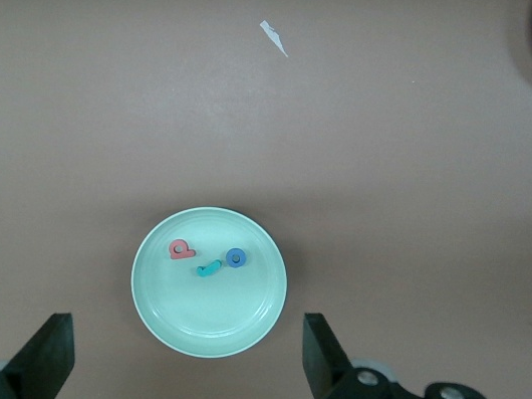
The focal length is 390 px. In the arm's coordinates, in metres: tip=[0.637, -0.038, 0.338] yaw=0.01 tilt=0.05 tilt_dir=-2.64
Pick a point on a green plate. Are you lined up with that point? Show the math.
Green plate: pixel (212, 317)
Where the gripper would land: (218, 191)
Error right in the image ≈ -0.011 m
Error up in the image ≈ -0.168 m
Image right, in the arm's axes = (cos(yaw), sin(yaw)) = (cos(0.01), sin(0.01)) = (1.000, 0.010)
Image up, in the arm's axes = (-sin(yaw), cos(yaw)) = (-0.010, 1.000)
Move = error right * image right + error up * image up = -0.011 * (1.000, 0.010) + (-0.168) * (-0.010, 1.000) = (-0.009, -0.168) m
New position = tip + move = (0.637, -0.038) + (-0.009, -0.168) = (0.628, -0.206) m
Distance to move = sqrt((-0.009)^2 + (-0.168)^2) = 0.168 m
Lined up (within 0.02 m)? 0.168 >= 0.02, so no
